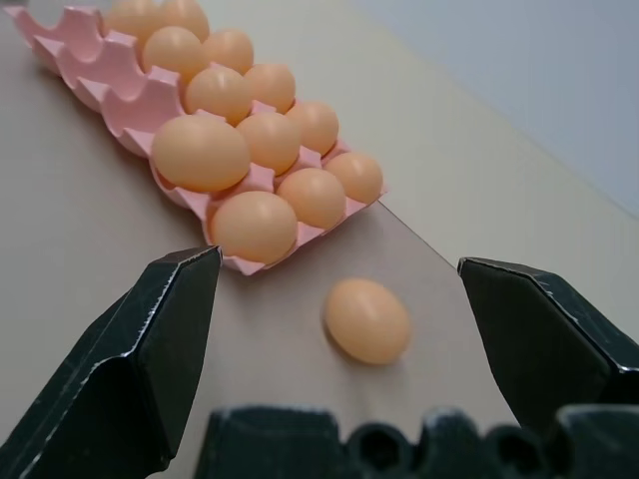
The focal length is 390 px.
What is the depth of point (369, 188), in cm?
25.4
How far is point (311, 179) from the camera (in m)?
0.23
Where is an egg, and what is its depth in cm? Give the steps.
Position in the image: (366, 319)
Edge pixels: (328, 295), (406, 347)
Size in the image = √((406 - 328)² + (347 - 295)²) = 94 px
Real size ≈ 4.7 cm
Distance from the camera = focal length × real size / size in the image = 390 × 4.7 / 94 = 19.5 cm
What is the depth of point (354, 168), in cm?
25.3
